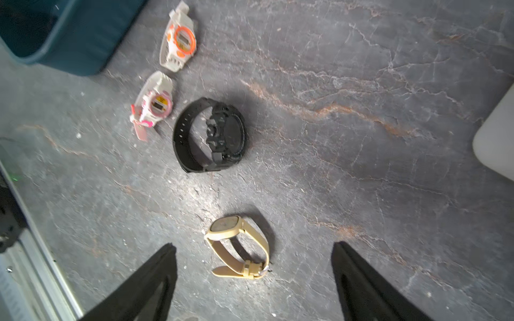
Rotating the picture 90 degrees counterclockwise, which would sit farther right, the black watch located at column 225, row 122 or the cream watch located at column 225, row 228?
the cream watch
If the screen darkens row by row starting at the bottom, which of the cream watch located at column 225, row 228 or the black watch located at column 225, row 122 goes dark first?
the cream watch
